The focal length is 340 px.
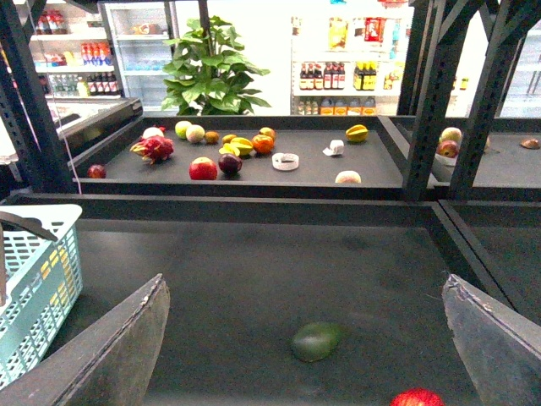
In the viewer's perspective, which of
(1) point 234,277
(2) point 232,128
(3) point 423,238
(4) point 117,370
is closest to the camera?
(4) point 117,370

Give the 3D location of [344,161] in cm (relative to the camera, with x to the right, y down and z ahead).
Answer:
(27.7, -17.0, 127.0)

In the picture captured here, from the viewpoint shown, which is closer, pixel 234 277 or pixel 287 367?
pixel 287 367

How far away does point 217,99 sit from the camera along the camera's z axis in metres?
2.305

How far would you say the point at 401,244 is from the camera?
82.9 cm

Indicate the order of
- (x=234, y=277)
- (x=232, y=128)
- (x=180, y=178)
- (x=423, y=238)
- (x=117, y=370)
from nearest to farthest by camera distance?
(x=117, y=370), (x=234, y=277), (x=423, y=238), (x=180, y=178), (x=232, y=128)

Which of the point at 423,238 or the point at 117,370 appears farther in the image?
the point at 423,238

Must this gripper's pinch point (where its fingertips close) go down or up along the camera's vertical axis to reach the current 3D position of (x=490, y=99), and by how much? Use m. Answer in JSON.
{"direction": "up", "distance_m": 0.273}

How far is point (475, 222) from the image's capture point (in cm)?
88.5

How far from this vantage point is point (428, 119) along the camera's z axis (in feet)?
2.627

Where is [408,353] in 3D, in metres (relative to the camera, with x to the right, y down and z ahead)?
(0.235, 0.249, 0.569)

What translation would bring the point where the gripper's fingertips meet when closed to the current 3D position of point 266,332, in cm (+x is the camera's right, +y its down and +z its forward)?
(-1.5, 20.6, 51.1)

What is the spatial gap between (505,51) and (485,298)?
0.866 m

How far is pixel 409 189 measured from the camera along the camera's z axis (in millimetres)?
895

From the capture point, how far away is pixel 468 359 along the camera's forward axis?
86 millimetres

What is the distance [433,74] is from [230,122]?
1050 millimetres

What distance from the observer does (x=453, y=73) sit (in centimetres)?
74.3

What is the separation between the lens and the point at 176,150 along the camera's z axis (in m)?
1.413

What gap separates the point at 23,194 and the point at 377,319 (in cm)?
98.5

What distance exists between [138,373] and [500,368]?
0.281 ft

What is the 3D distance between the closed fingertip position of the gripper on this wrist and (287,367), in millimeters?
512

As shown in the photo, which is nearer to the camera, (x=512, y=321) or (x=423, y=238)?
(x=512, y=321)

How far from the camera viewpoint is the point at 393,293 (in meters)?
0.689

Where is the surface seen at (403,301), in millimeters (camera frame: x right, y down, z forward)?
(266, 189, 670)

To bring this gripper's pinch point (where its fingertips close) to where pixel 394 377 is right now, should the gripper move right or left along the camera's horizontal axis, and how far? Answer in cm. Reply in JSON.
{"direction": "right", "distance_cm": 18.9}

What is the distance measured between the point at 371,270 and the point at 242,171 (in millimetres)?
627

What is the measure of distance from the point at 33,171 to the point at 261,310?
76.3 cm
